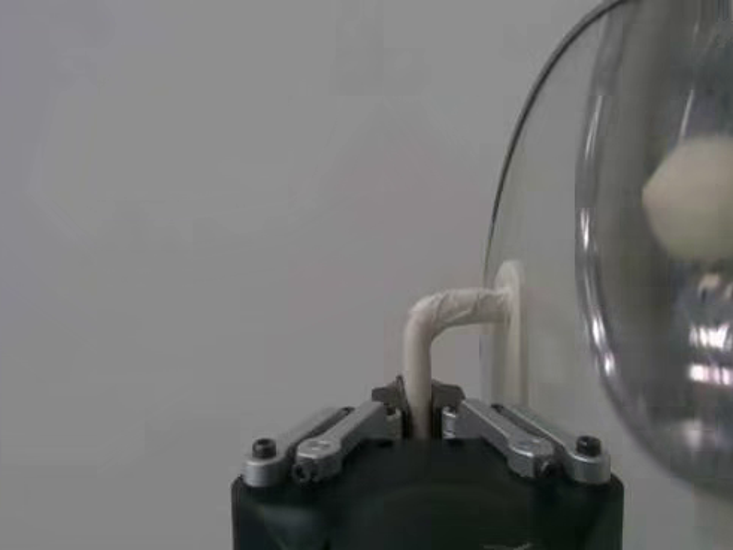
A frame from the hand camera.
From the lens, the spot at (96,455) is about 54.2 cm away.
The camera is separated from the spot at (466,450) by 16.4 cm.
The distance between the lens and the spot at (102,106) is 53.7 cm.
